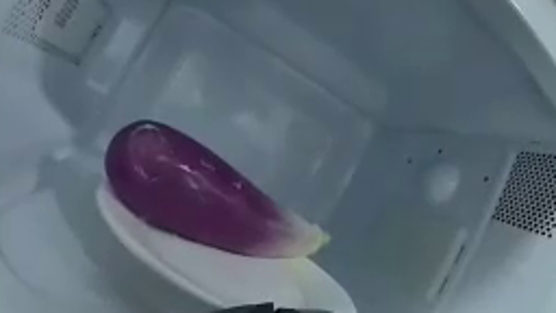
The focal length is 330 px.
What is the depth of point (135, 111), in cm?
31.3
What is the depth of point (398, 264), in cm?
26.0
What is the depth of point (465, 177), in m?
0.24
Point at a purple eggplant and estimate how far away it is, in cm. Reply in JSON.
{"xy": [168, 179], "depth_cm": 14.6}
